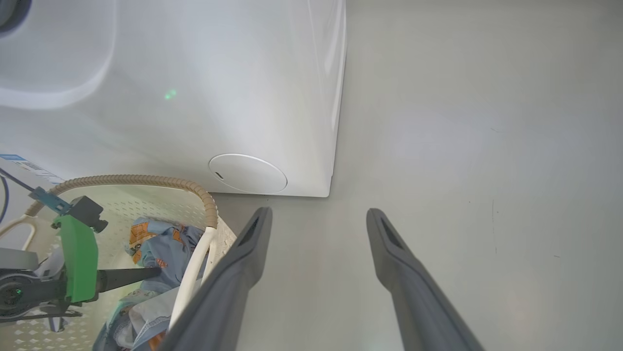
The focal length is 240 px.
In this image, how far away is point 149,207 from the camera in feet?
1.075

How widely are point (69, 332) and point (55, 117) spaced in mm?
279

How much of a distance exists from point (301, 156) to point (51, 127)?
0.313 metres

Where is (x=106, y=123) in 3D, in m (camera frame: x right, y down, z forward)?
(-0.227, -0.059, 0.261)

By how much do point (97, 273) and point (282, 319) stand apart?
0.689 feet

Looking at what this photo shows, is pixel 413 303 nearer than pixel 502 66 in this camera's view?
Yes

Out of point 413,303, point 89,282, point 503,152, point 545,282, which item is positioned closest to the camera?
point 413,303

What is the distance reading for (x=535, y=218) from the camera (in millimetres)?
314

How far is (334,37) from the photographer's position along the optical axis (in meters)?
0.332

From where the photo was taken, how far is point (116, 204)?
328mm

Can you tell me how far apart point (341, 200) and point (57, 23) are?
35.6 cm

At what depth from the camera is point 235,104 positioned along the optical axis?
212 millimetres

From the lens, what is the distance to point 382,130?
431 millimetres

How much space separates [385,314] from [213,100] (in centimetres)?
30.0

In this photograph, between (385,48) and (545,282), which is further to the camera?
(385,48)

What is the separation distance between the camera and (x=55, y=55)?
0.208 metres

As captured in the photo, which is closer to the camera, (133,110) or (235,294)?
(235,294)

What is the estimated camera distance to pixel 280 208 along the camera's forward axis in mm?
381

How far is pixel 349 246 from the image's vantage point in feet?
1.098

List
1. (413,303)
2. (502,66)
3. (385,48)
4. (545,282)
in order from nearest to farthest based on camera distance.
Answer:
(413,303)
(545,282)
(502,66)
(385,48)

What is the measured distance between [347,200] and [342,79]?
10.70 inches

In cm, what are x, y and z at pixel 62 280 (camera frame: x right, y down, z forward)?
(-22.7, 9.5, 20.9)

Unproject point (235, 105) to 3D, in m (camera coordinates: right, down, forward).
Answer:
(-0.066, -0.062, 0.212)
